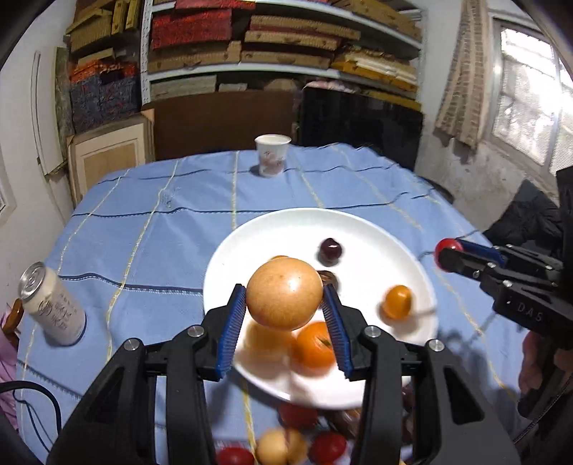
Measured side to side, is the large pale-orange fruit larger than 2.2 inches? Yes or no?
No
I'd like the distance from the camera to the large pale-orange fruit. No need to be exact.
4 inches
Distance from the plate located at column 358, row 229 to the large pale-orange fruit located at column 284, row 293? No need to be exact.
9 inches
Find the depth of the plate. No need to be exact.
12 inches
